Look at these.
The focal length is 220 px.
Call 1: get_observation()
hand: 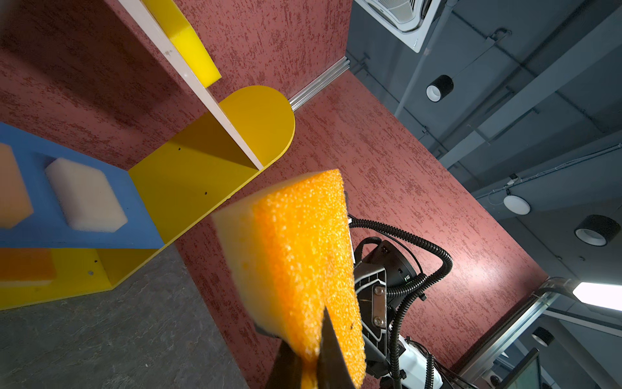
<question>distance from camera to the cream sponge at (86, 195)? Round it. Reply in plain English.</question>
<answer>Along the camera's viewing axis, the cream sponge at (86, 195) is 33 centimetres out.</answer>
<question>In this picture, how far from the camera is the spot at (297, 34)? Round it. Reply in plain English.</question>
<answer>The spot at (297, 34) appears at a camera distance of 66 centimetres.</answer>
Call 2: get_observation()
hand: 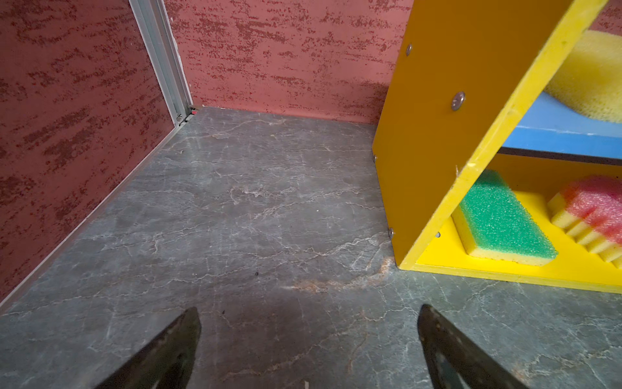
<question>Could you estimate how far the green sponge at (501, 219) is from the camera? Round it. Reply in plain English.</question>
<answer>In this image, the depth of the green sponge at (501, 219) is roughly 22 centimetres.</answer>
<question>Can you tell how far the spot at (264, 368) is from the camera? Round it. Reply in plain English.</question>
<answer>The z-distance from the camera to the spot at (264, 368) is 15 centimetres.</answer>
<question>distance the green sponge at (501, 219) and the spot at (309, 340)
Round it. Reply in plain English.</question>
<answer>Going straight from the green sponge at (501, 219) to the spot at (309, 340) covers 22 centimetres.</answer>
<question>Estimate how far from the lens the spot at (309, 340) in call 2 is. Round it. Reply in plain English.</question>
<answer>From the look of it, the spot at (309, 340) in call 2 is 17 centimetres from the camera.</answer>
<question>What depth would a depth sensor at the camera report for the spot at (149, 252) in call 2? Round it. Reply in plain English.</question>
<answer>Seen from the camera, the spot at (149, 252) in call 2 lies at a depth of 21 centimetres.</answer>
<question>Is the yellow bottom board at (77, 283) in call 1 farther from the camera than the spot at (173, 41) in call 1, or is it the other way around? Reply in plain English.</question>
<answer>Measured from the camera, the farther of the yellow bottom board at (77, 283) in call 1 and the spot at (173, 41) in call 1 is the yellow bottom board at (77, 283) in call 1.</answer>
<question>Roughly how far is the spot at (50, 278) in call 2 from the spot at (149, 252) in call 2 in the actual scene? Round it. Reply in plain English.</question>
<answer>In the real scene, the spot at (50, 278) in call 2 and the spot at (149, 252) in call 2 are separated by 7 centimetres, point to point.</answer>
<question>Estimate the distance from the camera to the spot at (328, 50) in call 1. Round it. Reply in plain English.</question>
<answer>The range from the camera to the spot at (328, 50) in call 1 is 81 centimetres.</answer>
